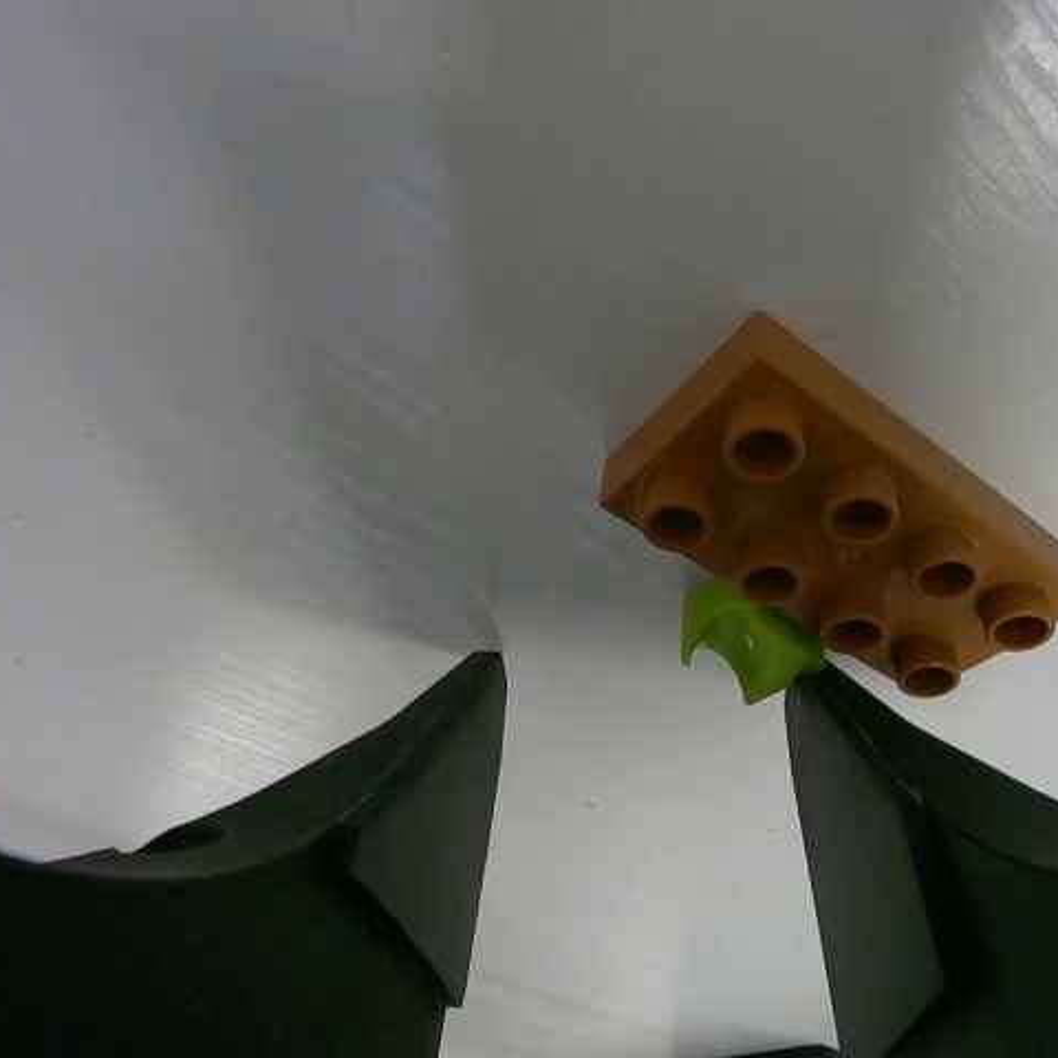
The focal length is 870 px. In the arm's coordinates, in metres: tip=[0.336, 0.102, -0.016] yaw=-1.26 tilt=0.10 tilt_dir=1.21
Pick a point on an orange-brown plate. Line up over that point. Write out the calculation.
Orange-brown plate: pixel (845, 530)
Where the gripper would land: (644, 655)
Error right in the image ~ 0.027 m
Error up in the image ~ 0.047 m
Image right, in the arm's axes = (cos(yaw), sin(yaw)) = (cos(-1.26), sin(-1.26)) = (0.306, -0.952)
Image up, in the arm's axes = (-sin(yaw), cos(yaw)) = (0.952, 0.306)
Move = error right * image right + error up * image up = 0.027 * (0.306, -0.952) + 0.047 * (0.952, 0.306) = (0.053, -0.011) m
Goal = tip + move = (0.336, 0.102) + (0.053, -0.011) = (0.389, 0.091) m
Distance to move = sqrt(0.053**2 + (-0.011)**2) = 0.054 m
Already lined up (within 0.02 m)? 0.054 >= 0.02, so no
